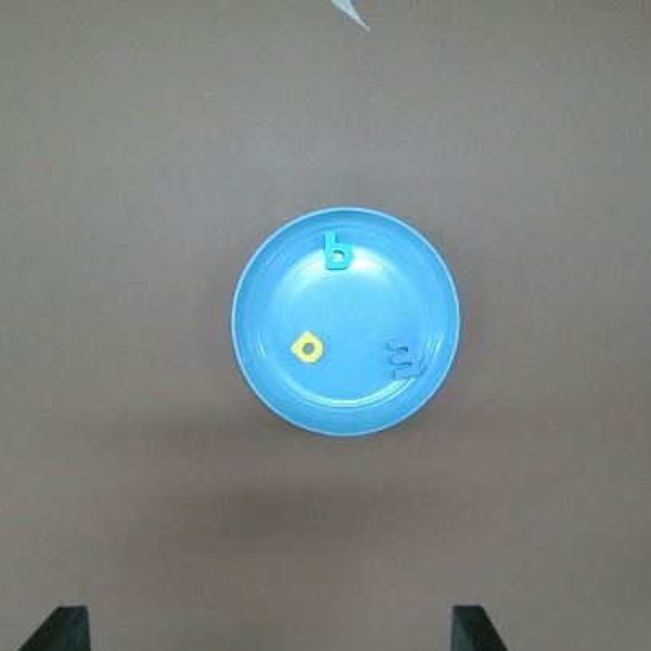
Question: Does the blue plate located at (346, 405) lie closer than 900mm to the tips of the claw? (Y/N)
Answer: Y.

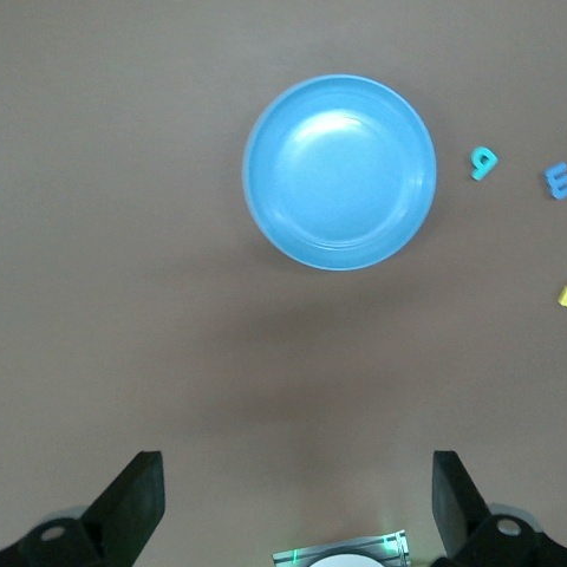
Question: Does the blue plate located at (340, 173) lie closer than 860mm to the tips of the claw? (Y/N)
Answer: Y.

